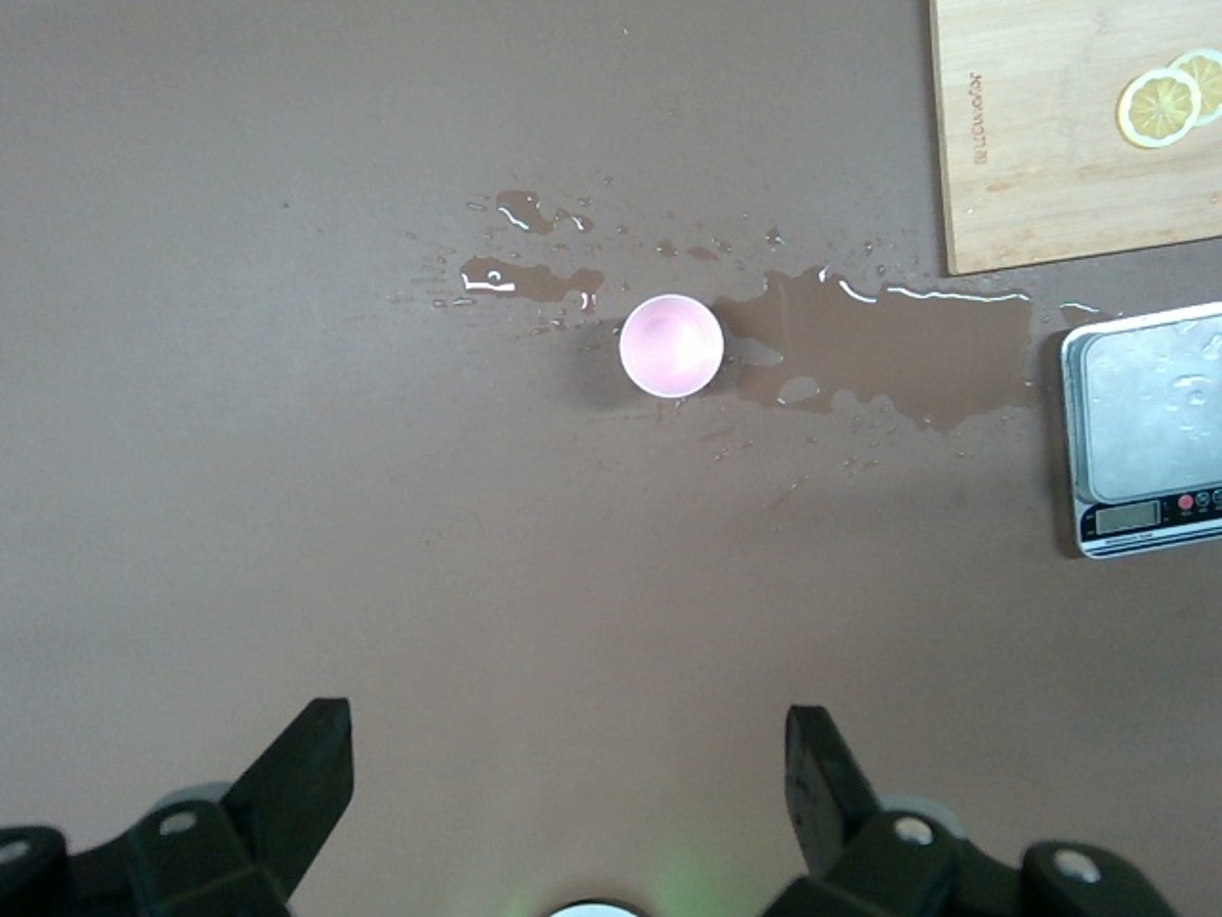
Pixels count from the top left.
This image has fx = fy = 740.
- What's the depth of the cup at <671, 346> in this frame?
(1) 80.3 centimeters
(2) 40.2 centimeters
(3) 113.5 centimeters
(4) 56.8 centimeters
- 4
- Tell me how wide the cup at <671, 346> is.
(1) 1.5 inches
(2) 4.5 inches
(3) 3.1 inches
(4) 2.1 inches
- 3
